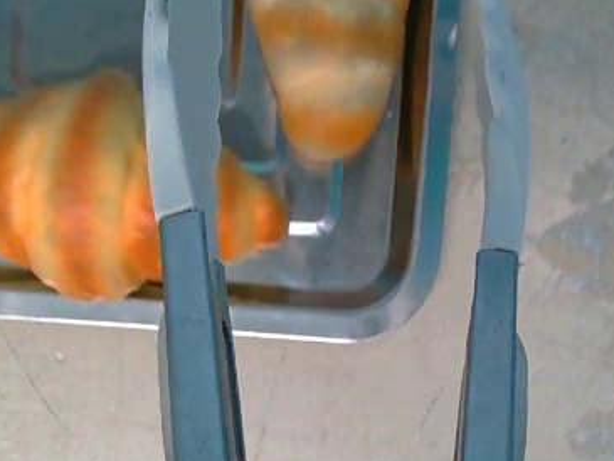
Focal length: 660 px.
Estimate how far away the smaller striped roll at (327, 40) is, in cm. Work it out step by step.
True size: about 5.3 cm
Edges: (259, 40), (404, 40)
Size in the image = 404 - 259 = 145 px
Distance from the camera = focal length * true size / size in the image = 660 * 5.3 / 145 = 24.1 cm
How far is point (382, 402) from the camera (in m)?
0.276
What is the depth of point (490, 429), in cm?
9.3
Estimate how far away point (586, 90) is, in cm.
27.0
